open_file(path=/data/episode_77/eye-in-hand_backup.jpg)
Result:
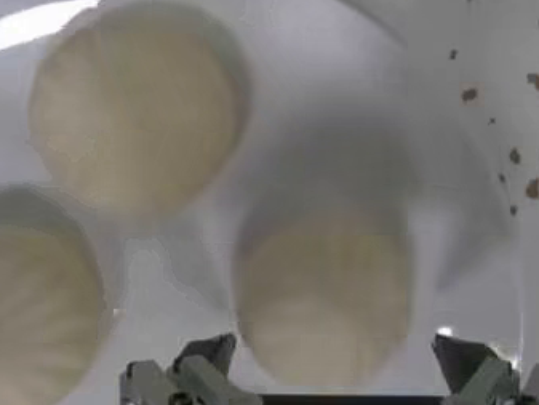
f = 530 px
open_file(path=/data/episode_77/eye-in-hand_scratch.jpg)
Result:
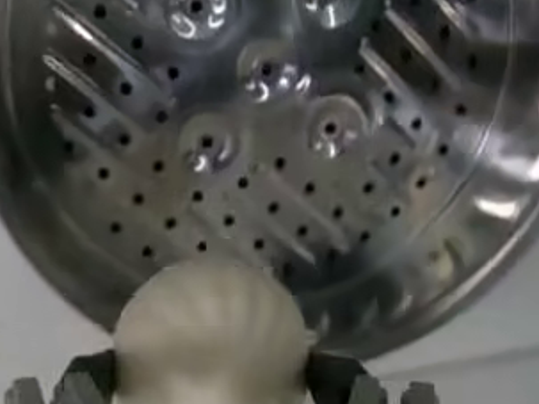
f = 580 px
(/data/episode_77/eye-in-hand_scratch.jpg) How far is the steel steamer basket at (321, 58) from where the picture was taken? 322 mm.
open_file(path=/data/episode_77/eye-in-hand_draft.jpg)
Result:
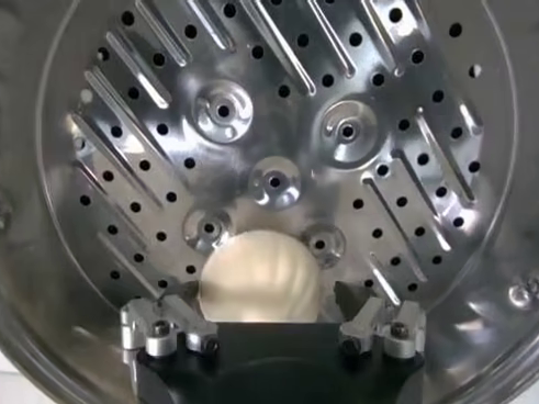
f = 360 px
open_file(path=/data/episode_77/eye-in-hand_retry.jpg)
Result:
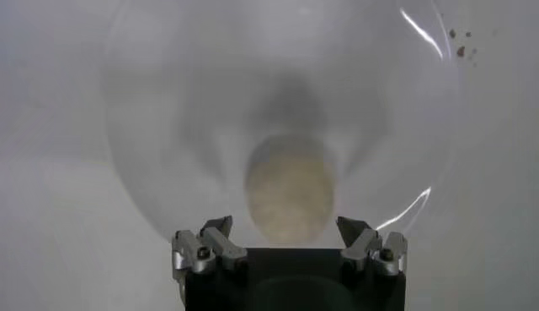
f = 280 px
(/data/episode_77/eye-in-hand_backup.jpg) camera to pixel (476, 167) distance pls 247 mm.
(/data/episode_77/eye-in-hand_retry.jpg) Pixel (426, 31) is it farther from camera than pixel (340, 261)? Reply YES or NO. YES.
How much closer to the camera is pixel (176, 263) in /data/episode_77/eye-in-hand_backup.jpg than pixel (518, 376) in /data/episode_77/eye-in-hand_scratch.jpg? 367 mm.
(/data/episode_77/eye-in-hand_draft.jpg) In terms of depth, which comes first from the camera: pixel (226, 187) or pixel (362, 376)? Pixel (362, 376).
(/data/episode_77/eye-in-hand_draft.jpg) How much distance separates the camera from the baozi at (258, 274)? 225 mm.
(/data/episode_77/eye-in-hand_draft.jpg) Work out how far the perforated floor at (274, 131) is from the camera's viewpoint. 210 mm.
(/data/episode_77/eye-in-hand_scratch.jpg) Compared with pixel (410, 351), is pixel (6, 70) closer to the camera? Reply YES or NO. YES.
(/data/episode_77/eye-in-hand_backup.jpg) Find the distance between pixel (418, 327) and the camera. 256 mm.
